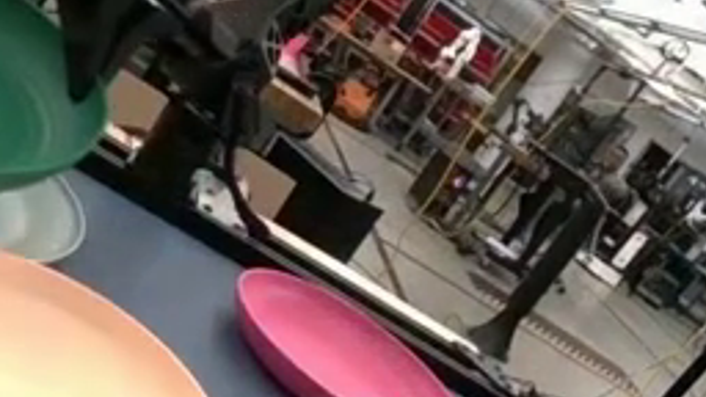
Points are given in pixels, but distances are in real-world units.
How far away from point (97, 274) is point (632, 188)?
4.42 m

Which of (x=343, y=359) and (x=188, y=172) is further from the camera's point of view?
(x=188, y=172)

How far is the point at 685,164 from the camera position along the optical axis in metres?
4.63

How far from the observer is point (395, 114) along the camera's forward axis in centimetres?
484.3

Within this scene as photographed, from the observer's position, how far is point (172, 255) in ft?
2.16

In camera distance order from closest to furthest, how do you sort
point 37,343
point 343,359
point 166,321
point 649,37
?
point 37,343 < point 166,321 < point 343,359 < point 649,37

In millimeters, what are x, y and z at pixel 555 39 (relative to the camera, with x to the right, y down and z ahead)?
(1003, -781, 4780)

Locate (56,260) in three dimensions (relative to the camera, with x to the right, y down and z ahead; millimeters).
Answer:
(-169, 35, 501)

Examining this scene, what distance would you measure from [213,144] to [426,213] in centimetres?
414.2

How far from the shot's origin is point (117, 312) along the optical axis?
0.47 m

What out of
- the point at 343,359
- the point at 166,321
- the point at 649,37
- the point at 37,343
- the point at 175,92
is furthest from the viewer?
the point at 649,37

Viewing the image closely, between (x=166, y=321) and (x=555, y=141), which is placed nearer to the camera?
(x=166, y=321)

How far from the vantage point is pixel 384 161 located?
15.876 feet

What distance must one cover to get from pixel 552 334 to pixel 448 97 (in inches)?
52.24

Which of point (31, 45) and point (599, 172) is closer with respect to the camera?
point (31, 45)

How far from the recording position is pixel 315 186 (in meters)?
2.53

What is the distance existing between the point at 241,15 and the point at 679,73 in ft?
14.35

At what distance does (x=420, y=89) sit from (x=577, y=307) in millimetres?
1371

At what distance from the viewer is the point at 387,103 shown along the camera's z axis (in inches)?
190.64

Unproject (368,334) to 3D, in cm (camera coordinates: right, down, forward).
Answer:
(1.0, 10.7, 70.1)

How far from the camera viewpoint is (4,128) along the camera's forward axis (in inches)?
20.56

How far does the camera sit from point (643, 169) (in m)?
4.68

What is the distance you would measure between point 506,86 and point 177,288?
4.34 meters
